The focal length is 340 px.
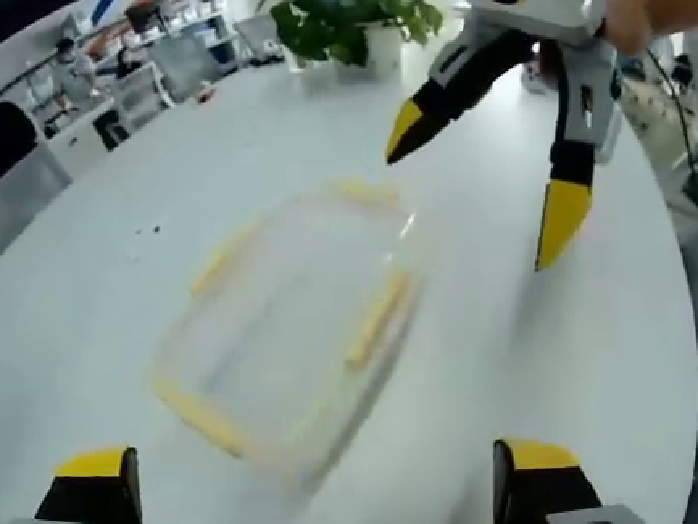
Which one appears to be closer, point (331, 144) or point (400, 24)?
point (331, 144)

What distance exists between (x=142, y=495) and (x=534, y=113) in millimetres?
670

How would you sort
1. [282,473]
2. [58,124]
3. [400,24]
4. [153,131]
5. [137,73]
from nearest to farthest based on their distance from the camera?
[282,473] → [400,24] → [153,131] → [137,73] → [58,124]

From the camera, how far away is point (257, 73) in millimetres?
981

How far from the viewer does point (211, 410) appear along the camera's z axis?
20.5 centimetres

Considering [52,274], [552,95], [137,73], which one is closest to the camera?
[52,274]

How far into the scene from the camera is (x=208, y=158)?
50.5 cm

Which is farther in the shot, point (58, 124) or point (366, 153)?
point (58, 124)

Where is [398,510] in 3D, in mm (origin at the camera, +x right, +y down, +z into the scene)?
(31, 132, 148)

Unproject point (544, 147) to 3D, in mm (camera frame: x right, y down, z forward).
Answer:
(259, -154, 382)

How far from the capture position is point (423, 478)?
0.524 ft

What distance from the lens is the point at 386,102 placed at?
54.3cm

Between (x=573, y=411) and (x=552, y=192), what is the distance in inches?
5.27

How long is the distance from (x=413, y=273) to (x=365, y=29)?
1.856ft

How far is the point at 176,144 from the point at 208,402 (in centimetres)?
59.0

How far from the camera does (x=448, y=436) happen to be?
17.5 centimetres

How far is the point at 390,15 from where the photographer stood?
563 mm

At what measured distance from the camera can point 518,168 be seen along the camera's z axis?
354 millimetres

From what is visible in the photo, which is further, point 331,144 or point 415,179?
point 331,144

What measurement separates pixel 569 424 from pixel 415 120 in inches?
8.72

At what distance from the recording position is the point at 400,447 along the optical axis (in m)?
0.175

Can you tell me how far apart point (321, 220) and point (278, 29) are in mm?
515

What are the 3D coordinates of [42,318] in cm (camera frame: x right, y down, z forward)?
(-39.6, 6.5, 30.8)
